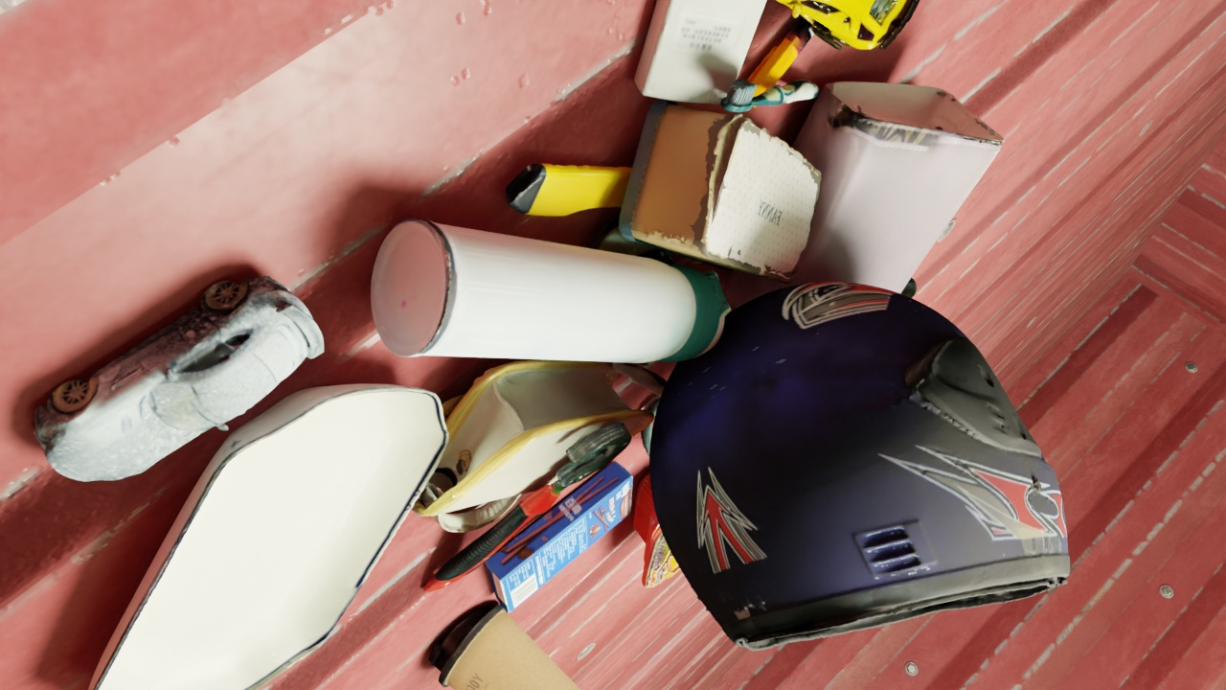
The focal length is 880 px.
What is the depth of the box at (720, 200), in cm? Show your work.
Edge pixels: (632, 165), (812, 216)
True size across the line of sight ≈ 11.9 cm
Size in the image = √((812 - 632)² + (216 - 165)²) = 187 px
Depth = focal length × true size / size in the image = 880 × 11.9 / 187 = 56.0 cm
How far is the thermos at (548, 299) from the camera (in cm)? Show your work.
Edge pixels: (370, 285), (727, 299)
True size across the line of sight ≈ 20.2 cm
Size in the image = √((727 - 370)² + (299 - 285)²) = 357 px
Depth = focal length × true size / size in the image = 880 × 20.2 / 357 = 49.8 cm
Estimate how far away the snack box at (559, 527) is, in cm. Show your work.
Edge pixels: (494, 590), (632, 476)
True size across the line of sight ≈ 17.0 cm
Size in the image = √((632 - 494)² + (590 - 476)²) = 179 px
Depth = focal length × true size / size in the image = 880 × 17.0 / 179 = 83.6 cm
